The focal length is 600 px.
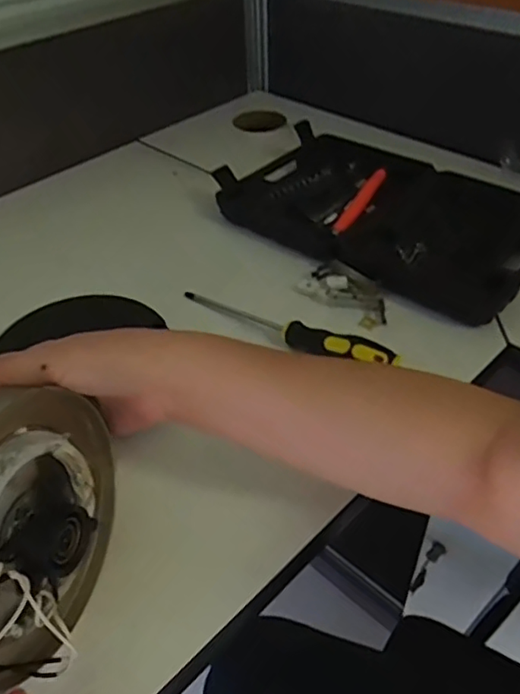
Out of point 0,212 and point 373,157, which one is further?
point 0,212

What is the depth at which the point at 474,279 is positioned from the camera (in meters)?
0.558

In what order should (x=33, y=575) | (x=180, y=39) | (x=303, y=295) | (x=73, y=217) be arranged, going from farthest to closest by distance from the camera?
(x=180, y=39) > (x=73, y=217) > (x=303, y=295) > (x=33, y=575)

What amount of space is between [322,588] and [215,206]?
0.761 metres

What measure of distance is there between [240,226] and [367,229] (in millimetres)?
142

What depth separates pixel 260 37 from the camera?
95.3 centimetres

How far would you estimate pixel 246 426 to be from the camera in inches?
13.94

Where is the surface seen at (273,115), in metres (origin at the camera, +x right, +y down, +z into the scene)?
(0.020, -0.336, 0.901)

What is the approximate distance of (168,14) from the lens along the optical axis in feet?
2.952

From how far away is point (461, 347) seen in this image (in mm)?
538

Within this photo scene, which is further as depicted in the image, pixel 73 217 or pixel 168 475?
pixel 73 217

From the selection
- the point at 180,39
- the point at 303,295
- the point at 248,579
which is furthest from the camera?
the point at 180,39

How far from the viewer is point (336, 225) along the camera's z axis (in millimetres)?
638

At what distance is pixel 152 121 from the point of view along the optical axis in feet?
3.157

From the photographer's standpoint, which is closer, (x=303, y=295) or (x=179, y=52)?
(x=303, y=295)

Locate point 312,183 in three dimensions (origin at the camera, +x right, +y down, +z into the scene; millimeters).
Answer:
(59, -184, 693)

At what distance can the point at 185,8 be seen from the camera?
35.55 inches

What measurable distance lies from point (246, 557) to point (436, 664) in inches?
13.22

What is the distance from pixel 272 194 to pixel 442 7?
0.921 ft

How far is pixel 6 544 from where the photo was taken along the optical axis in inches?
11.50

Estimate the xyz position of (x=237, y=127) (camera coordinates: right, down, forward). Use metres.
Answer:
(-0.033, -0.314, 0.886)

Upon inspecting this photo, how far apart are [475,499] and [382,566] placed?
73.0cm

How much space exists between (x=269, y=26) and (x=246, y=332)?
23.90 inches
